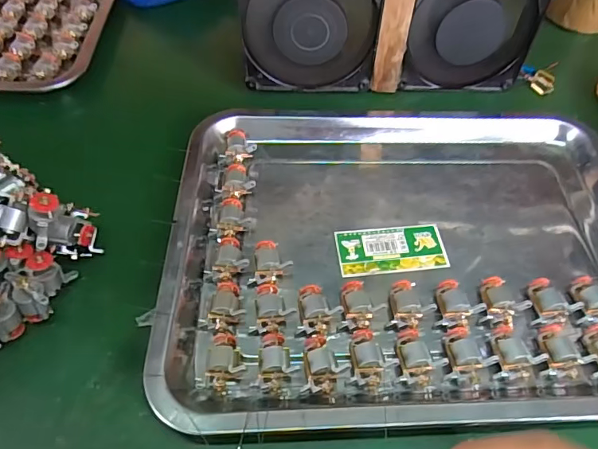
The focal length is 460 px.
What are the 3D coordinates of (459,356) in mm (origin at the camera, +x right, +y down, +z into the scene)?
(97, 79, 275)

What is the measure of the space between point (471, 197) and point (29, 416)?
33.3 centimetres

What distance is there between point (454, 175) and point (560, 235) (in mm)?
94

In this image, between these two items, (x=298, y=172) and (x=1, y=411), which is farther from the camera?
(x=298, y=172)

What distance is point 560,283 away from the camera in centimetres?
31.7

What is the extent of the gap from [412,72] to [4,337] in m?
0.39

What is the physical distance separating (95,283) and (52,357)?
53 mm

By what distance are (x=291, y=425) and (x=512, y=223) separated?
22.6cm

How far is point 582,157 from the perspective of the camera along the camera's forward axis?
38.5 cm

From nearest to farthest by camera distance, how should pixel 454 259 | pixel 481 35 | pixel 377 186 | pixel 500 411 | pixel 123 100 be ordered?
pixel 500 411 < pixel 454 259 < pixel 377 186 < pixel 481 35 < pixel 123 100

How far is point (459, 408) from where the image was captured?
253 millimetres

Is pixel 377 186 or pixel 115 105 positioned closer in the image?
pixel 377 186

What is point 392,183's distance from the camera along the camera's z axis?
1.247ft

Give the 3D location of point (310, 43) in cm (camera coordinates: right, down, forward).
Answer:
(1.0, -16.0, 40.6)

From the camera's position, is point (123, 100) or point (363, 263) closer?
point (363, 263)

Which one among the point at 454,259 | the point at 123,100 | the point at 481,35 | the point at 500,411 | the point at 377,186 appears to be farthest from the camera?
the point at 123,100

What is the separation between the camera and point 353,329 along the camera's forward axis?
0.955 ft

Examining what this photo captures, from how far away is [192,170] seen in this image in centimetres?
36.5

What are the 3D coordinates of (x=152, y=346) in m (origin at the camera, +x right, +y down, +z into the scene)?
(-0.085, 0.071, 0.280)

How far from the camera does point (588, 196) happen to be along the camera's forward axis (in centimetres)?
36.8

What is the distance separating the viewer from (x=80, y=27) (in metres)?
0.49

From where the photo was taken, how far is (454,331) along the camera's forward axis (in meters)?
0.29
